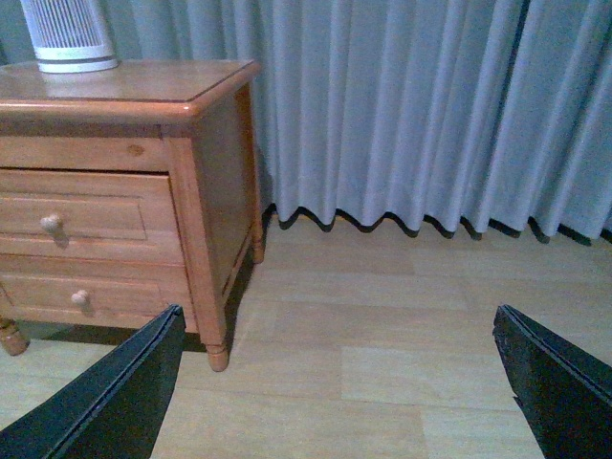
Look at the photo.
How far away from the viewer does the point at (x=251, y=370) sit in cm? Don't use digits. Seventy-three centimetres.
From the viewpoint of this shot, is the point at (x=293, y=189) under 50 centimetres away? No.
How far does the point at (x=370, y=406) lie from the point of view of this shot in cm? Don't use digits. Sixty-six centimetres.
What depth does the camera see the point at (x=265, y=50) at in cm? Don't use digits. Ninety-one centimetres.
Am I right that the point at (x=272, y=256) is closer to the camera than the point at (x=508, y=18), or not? No.
